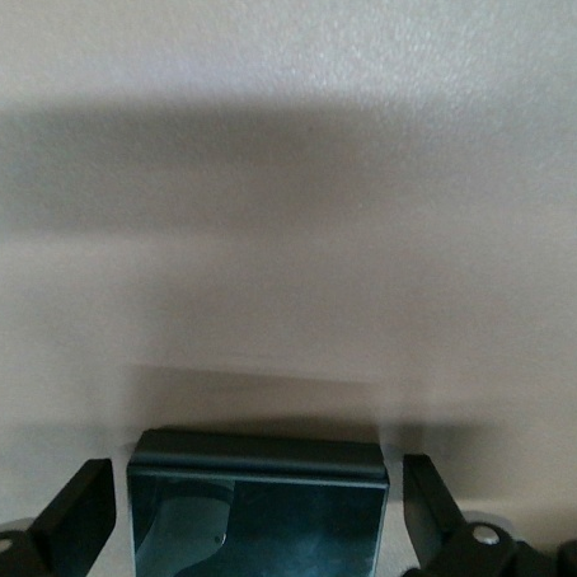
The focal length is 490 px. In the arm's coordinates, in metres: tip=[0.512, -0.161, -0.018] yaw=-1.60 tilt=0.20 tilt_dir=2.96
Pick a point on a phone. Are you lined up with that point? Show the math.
Phone: pixel (257, 515)
Spot straight below the gripper: (259, 465)
Gap right in the picture ≈ 0.002 m
Gap up in the picture ≈ 0.004 m
Picture right, in the arm's axes = (cos(yaw), sin(yaw)) = (cos(-1.60), sin(-1.60)) = (-0.029, -1.000)
Picture up, in the arm's axes = (-sin(yaw), cos(yaw)) = (1.000, -0.029)
Move = gap right · picture right + gap up · picture up = 0.002 · (-0.029, -1.000) + 0.004 · (1.000, -0.029) = (0.004, -0.002) m
New position = tip + move = (0.512, -0.161) + (0.004, -0.002) = (0.516, -0.163) m
Distance to move = √(0.004² + (-0.002)²) = 0.004 m
Lined up (within 0.02 m)? 0.004 < 0.02, so yes
